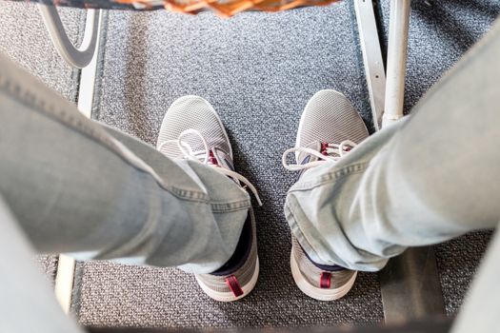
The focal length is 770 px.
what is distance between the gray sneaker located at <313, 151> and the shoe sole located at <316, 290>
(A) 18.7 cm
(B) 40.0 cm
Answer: (A)
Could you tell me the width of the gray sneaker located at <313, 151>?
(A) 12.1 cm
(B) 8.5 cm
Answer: (A)
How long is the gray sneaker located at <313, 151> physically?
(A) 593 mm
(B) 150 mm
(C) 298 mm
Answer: (C)
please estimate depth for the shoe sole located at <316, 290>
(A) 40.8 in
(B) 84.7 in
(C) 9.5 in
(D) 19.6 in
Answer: (A)
